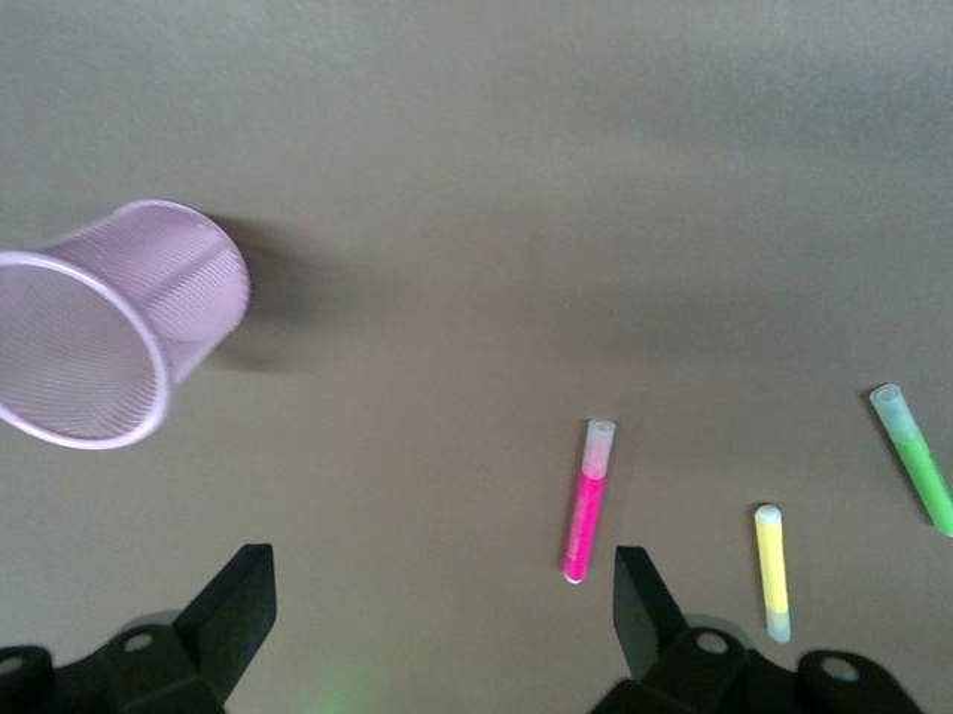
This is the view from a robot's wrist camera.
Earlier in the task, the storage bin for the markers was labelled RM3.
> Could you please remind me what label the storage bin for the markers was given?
The storage bin was labelled RM3.
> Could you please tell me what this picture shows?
A robot gripper is positioned above a plain greyish surface with a pale purple mesh holder lying on its side and three brightly coloured markers.
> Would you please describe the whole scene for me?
A light purple mesh holder lies on its side at the left of a plain grey-brown surface, with its open end facing the lower left. Toward the right are a pink, a yellow and a green marker, spread apart from one another. Two black gripper fingers reach in from the bottom edge.
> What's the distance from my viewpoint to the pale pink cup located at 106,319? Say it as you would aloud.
thirty-one centimetres
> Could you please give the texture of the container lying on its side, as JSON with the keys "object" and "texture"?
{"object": "container lying on its side", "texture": "mesh"}
